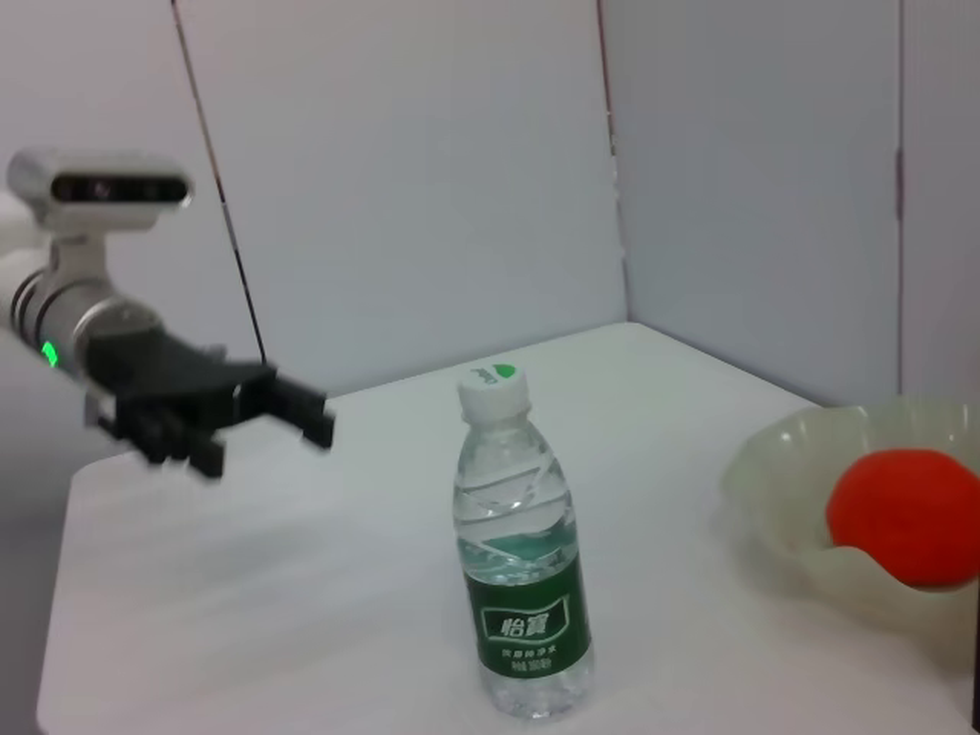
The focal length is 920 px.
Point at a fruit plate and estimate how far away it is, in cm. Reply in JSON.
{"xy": [781, 481], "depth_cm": 59.9}
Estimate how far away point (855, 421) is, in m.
0.619
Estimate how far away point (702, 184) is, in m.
0.847
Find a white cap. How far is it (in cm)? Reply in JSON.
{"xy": [495, 394], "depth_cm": 41.9}
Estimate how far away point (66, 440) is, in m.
0.868
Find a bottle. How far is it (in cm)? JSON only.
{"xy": [512, 498], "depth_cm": 43.0}
